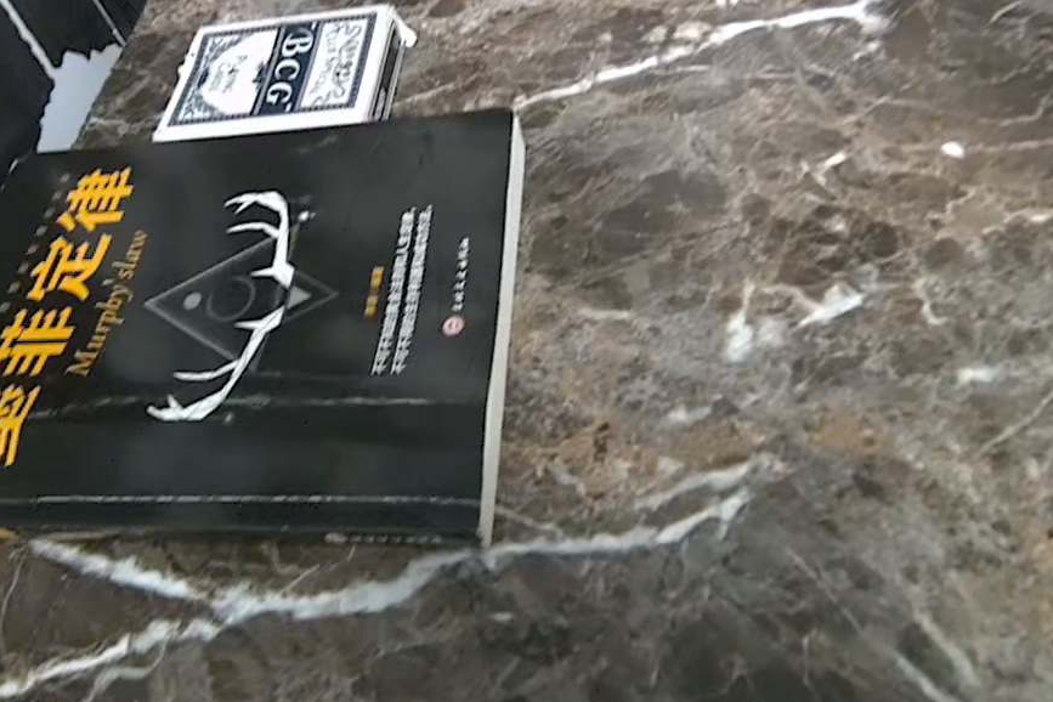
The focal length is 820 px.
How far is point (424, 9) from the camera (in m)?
0.37
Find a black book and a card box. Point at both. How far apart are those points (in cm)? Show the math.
Black book: at (224, 323), depth ≈ 26.5 cm
Card box: at (282, 78), depth ≈ 33.0 cm
Offset across the image ≈ 9.1 cm
Depth offset = 33.0 − 26.5 = 6.5 cm
Total distance = √(offset across the image² + depth offset²) = √(9.1² + 6.5²) = 11.2 cm
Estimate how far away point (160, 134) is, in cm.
32.5
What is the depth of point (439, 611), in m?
0.22
